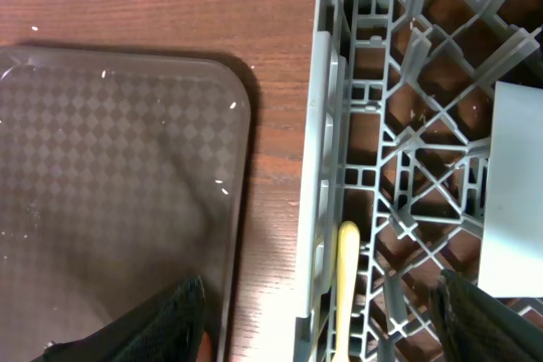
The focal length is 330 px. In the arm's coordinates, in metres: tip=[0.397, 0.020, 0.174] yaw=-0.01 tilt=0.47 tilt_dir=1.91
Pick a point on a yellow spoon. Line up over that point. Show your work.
Yellow spoon: at (349, 231)
Going straight down, the gripper lands at: (349, 229)
Gap right in the picture ~ 0.000 m
Gap up in the picture ~ -0.001 m
Picture right, in the arm's axes = (cos(yaw), sin(yaw)) = (cos(-0.01), sin(-0.01)) = (1.000, -0.010)
Picture up, in the arm's axes = (-sin(yaw), cos(yaw)) = (0.010, 1.000)
Move = gap right * picture right + gap up * picture up = 0.000 * (1.000, -0.010) + (-0.001) * (0.010, 1.000) = (0.000, -0.001) m
New position = tip + move = (0.397, 0.020) + (0.000, -0.001) = (0.397, 0.019) m
Length of the move = sqrt(0.000**2 + (-0.001)**2) = 0.001 m
Lined up already (within 0.02 m)? 0.001 < 0.02, so yes
